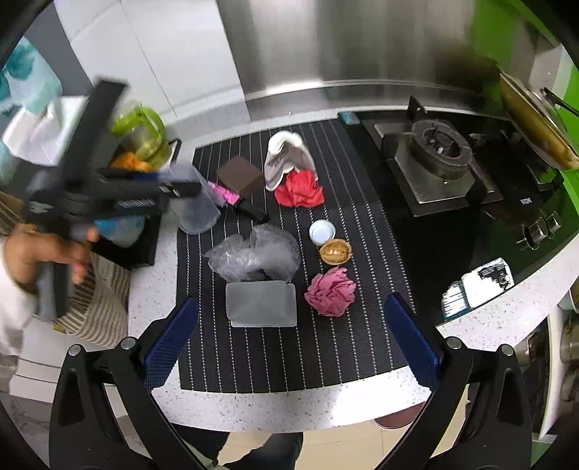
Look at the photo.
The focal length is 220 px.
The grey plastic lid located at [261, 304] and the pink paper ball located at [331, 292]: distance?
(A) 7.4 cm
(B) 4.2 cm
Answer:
A
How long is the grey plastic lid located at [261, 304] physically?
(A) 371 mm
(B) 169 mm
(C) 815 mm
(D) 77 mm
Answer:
D
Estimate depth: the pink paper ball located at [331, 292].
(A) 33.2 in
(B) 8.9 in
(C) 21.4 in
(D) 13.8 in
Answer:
B
